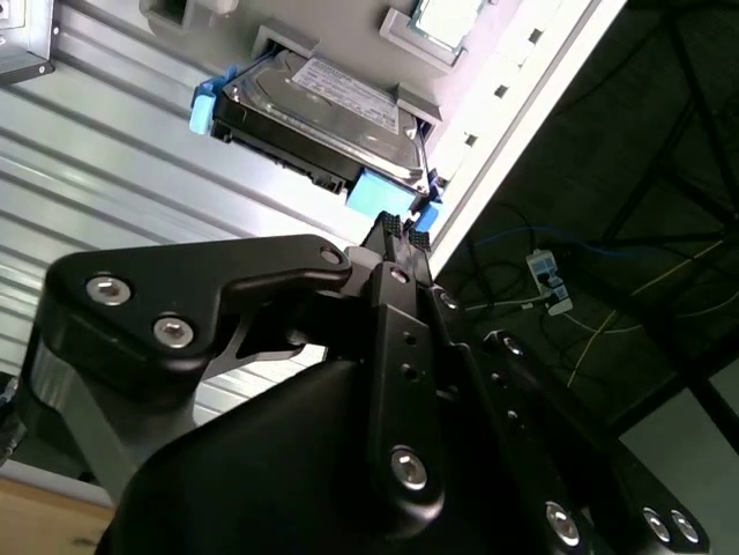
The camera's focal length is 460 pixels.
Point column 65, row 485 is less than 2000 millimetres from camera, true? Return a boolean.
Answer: true
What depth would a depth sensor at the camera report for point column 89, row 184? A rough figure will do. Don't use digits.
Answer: three hundred eighty millimetres
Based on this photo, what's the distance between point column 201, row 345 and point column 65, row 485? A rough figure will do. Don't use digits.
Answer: one thousand one hundred thirty-three millimetres
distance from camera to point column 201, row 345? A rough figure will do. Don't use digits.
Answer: seventy-two millimetres
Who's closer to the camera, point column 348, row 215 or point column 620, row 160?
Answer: point column 348, row 215
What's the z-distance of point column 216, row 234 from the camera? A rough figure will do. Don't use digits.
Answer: four hundred two millimetres
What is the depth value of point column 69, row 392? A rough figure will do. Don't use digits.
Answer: seventy-one millimetres
